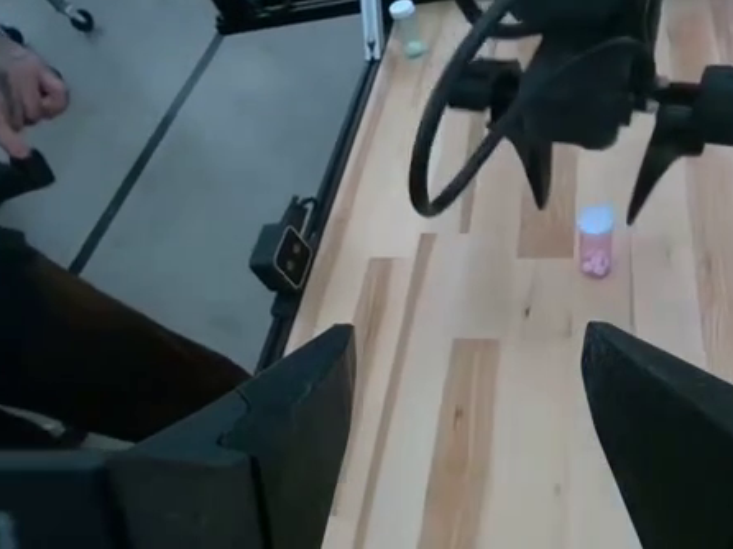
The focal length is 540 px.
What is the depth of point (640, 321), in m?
0.38
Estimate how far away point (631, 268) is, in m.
0.41
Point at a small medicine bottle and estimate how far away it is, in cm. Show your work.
Pixel: (403, 7)
Edge pixels: (399, 1), (415, 58)
Apparent size = √((415 - 399)² + (58 - 1)²) = 59 px
Actual size ≈ 6.6 cm
Depth = focal length · actual size / apparent size = 540 · 6.6 / 59 = 60.4 cm
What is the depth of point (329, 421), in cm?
8.3
